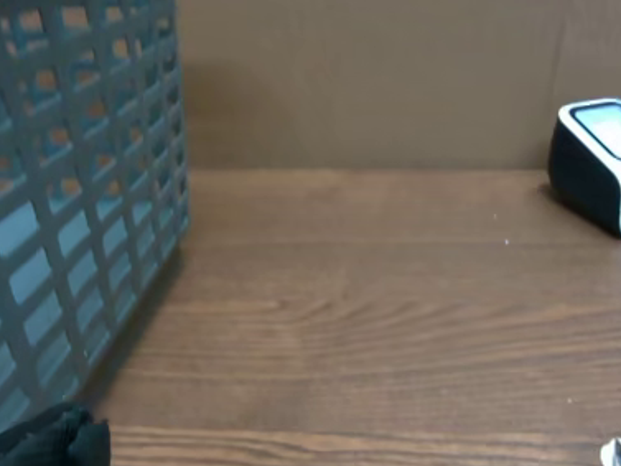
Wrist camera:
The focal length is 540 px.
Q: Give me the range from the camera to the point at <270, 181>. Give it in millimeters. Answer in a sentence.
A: Seen from the camera, the point at <270, 181> lies at a depth of 611 mm.
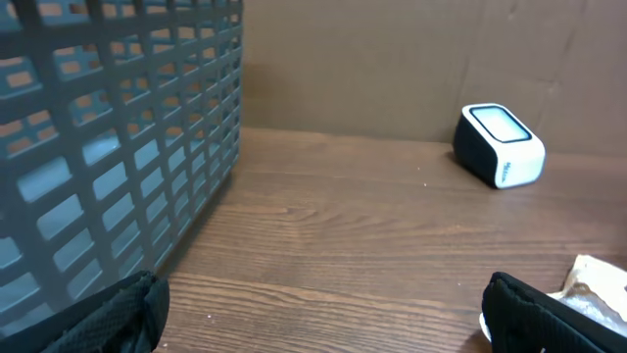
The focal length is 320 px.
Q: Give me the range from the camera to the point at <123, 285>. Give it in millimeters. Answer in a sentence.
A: Seen from the camera, the point at <123, 285> lies at a depth of 79 mm.
